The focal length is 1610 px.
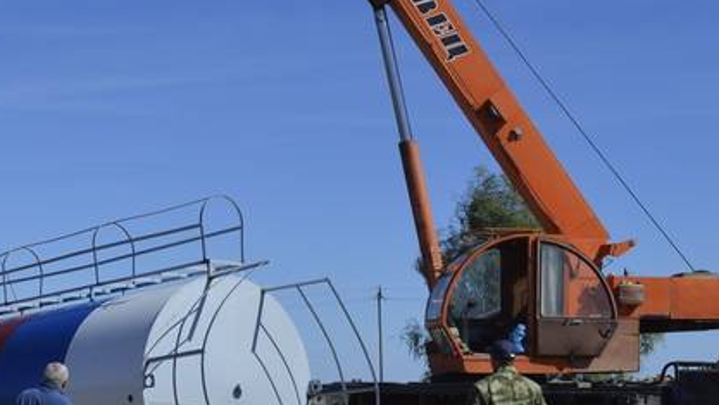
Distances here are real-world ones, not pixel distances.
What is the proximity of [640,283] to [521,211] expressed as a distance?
56.5ft

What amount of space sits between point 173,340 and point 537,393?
16.3ft

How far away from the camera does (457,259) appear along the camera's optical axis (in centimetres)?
1922

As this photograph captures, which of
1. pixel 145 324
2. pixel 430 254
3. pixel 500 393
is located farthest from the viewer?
pixel 430 254

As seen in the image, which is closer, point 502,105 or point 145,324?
point 145,324

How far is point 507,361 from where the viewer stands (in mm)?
12960

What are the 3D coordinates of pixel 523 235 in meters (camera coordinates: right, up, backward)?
(1.95, -0.39, -19.33)

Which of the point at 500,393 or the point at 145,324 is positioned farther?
the point at 145,324

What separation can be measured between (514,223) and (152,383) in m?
20.9

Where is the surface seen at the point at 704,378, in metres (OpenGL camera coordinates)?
(3.98, -2.03, -18.78)

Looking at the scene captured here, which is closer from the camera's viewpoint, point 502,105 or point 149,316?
point 149,316

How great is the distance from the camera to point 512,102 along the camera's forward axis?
817 inches

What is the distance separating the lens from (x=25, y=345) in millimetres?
18389

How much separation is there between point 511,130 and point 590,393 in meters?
3.71

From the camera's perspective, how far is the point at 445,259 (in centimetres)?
2232

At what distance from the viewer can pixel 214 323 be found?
16993 millimetres

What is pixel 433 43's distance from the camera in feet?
67.9

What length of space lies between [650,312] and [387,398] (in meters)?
3.36

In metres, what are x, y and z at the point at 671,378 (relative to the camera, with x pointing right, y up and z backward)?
(3.76, -2.12, -19.58)

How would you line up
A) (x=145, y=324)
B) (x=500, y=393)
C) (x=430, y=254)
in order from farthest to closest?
(x=430, y=254) > (x=145, y=324) > (x=500, y=393)

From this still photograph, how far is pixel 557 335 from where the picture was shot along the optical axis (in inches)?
756

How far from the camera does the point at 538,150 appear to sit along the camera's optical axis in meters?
20.6

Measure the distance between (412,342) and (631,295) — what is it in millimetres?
18367
